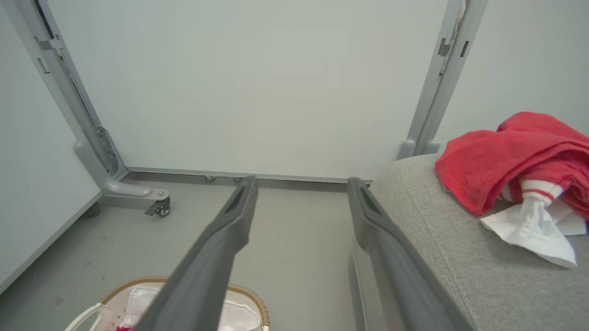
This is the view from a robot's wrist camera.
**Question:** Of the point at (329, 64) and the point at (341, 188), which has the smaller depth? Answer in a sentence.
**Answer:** It's the point at (329, 64).

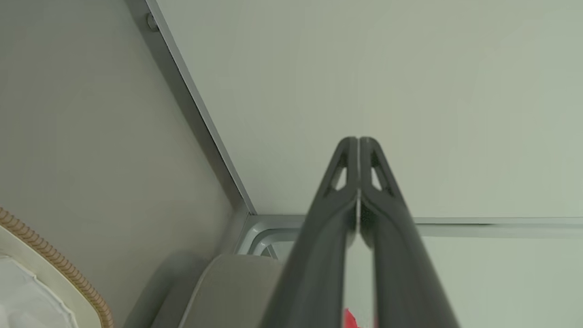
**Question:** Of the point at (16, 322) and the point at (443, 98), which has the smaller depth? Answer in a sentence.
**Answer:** It's the point at (16, 322).

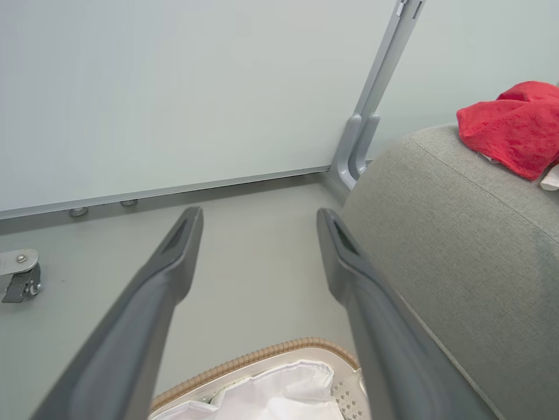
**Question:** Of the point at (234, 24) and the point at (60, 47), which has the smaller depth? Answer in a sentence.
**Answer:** It's the point at (60, 47).

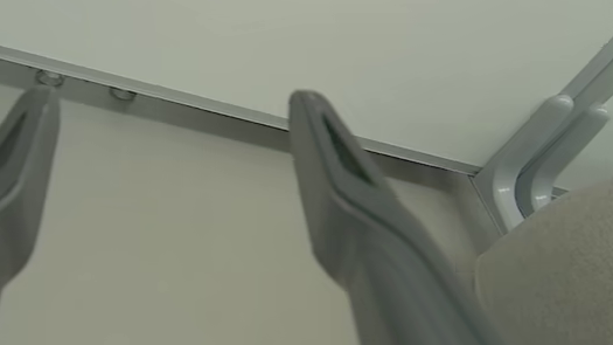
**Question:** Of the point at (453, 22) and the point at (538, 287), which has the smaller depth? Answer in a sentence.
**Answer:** It's the point at (538, 287).

